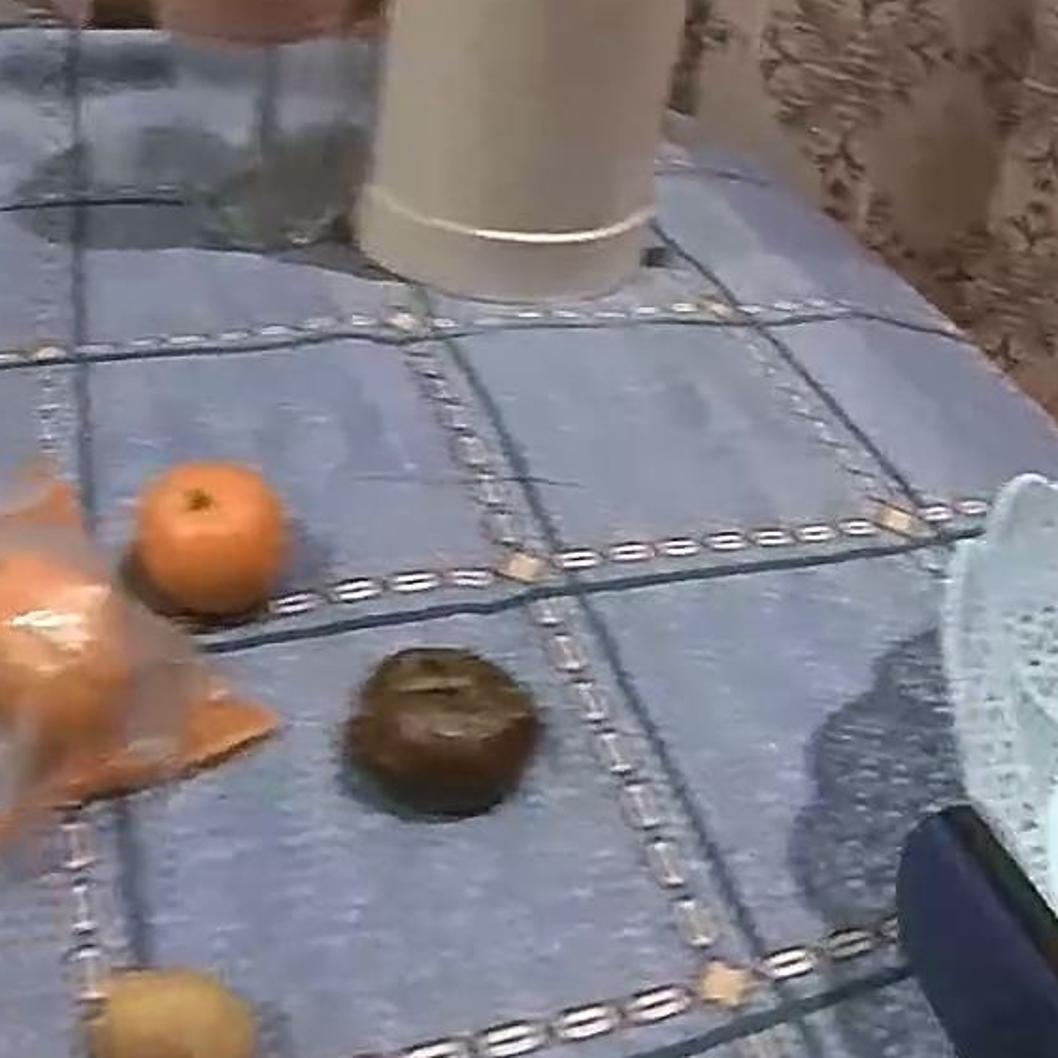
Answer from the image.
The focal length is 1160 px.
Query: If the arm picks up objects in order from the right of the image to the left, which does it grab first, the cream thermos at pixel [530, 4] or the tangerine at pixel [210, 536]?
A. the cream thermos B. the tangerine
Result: A.
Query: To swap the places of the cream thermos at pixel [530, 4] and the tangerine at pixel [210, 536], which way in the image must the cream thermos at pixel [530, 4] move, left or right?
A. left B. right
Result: A.
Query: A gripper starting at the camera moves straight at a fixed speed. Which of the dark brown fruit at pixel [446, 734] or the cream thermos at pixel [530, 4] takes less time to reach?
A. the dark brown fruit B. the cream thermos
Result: A.
